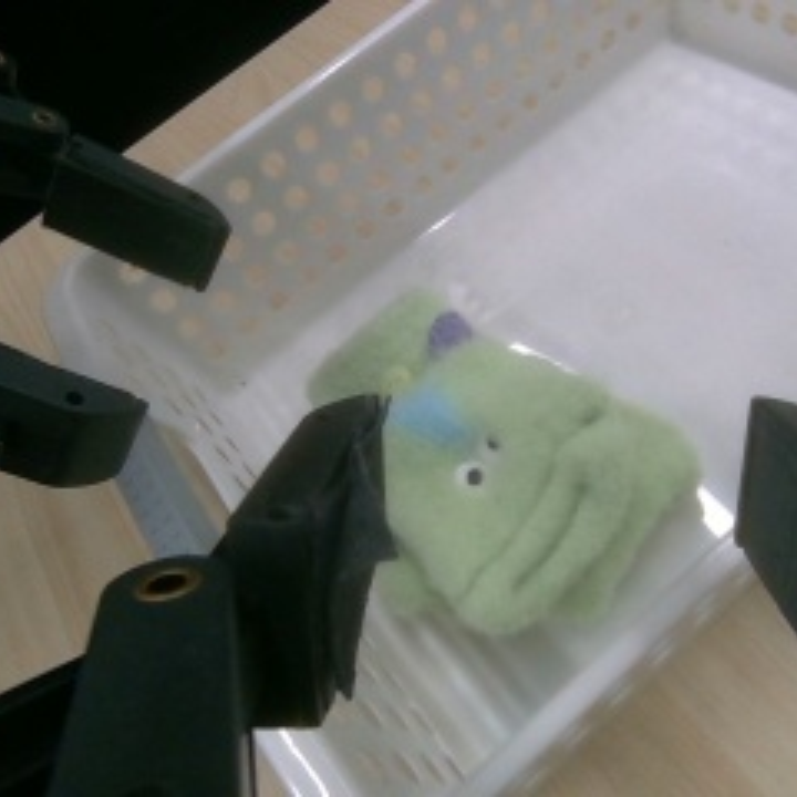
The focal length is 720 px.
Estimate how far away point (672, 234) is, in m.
0.275
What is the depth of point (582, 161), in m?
0.306
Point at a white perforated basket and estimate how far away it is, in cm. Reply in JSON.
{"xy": [738, 197], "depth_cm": 27.5}
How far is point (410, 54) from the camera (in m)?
0.260
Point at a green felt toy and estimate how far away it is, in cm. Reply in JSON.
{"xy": [539, 473], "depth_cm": 18.8}
